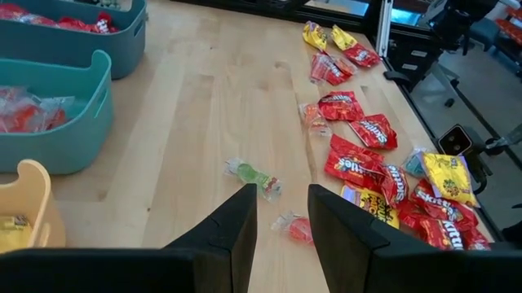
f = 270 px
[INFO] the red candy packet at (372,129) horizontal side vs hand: right
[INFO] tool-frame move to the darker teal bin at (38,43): left by 11.8 inches; up by 2.7 inches; forward by 10.4 inches
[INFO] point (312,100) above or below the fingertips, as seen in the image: above
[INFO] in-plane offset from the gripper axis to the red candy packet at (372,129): right by 6.3 inches; down by 2.2 inches
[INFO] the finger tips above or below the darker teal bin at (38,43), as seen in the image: below
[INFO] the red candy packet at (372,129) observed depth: 16.3 inches
